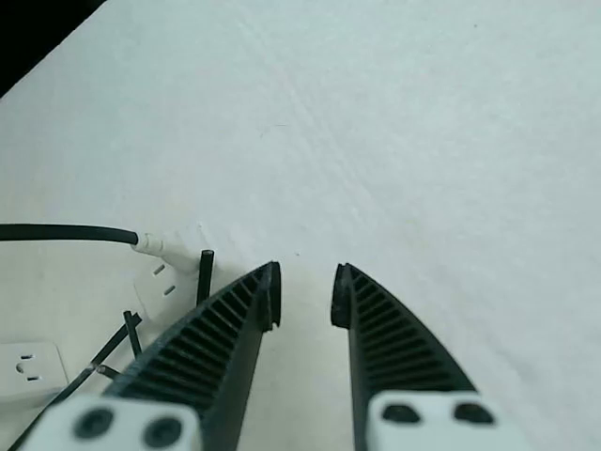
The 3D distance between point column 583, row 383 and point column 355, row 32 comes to 17.8 centimeters.
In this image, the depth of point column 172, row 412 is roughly 7.5 centimeters.
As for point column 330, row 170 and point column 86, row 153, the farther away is point column 86, row 153.
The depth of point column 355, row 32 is 21.3 centimeters.
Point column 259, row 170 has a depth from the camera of 21.6 centimeters.
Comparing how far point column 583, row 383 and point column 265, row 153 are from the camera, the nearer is point column 583, row 383.
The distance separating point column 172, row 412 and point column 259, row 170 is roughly 15.3 centimeters.
